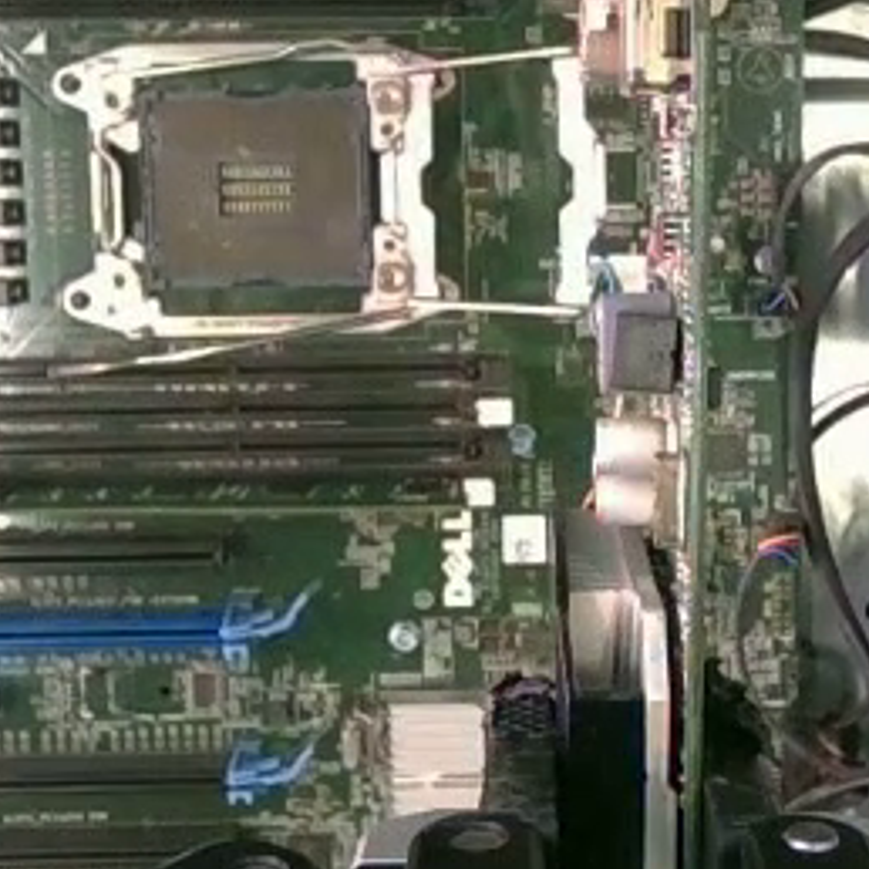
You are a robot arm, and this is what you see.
Q: Would the NumPy slice img[:, :img.shape[1] // 2] include the part of the motherboard seen at 200,271?
A: yes
Q: The CPU socket seen at 257,203 sits toward which compass direction, east or west, if this photo was taken with the camera level and looking north?
A: west
